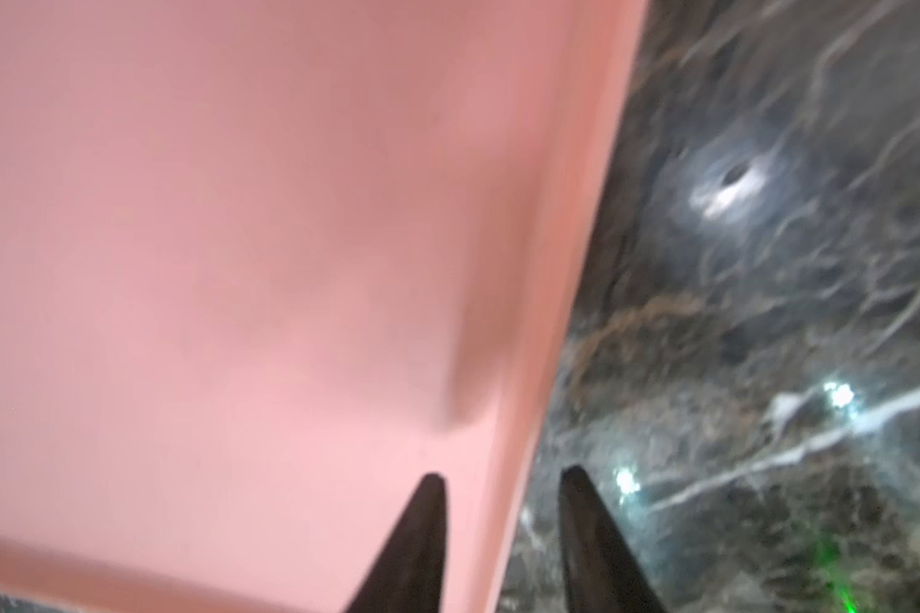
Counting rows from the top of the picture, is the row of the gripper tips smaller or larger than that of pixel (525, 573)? The row number is smaller for the gripper tips.
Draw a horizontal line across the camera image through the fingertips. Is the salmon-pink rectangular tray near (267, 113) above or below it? In the camera image, the salmon-pink rectangular tray near (267, 113) is above the fingertips.
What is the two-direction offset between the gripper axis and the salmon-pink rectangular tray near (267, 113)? Go 4.5 centimetres left and 7.5 centimetres up.
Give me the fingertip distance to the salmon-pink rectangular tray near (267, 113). Close to 9.0 centimetres.
